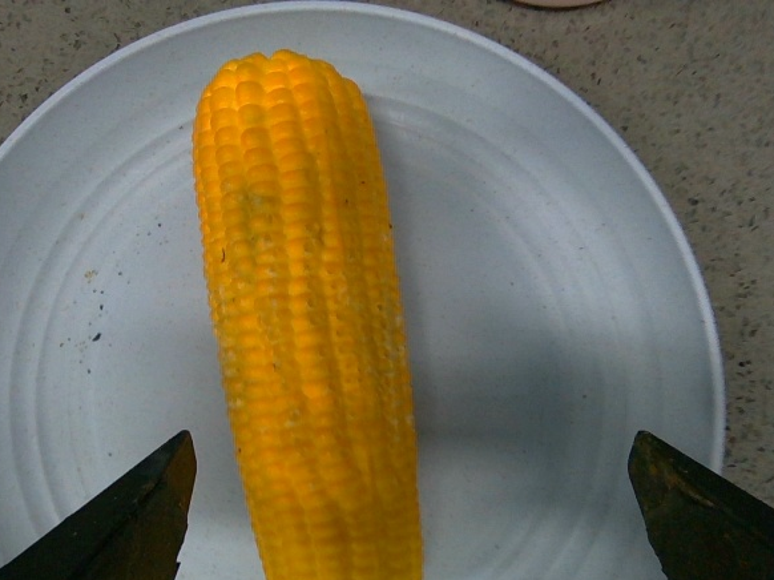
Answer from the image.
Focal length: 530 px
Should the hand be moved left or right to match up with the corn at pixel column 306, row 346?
left
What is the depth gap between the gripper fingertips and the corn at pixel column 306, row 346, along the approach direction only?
1.0 inches
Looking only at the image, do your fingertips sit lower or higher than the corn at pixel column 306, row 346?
lower
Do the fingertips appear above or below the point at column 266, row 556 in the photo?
above
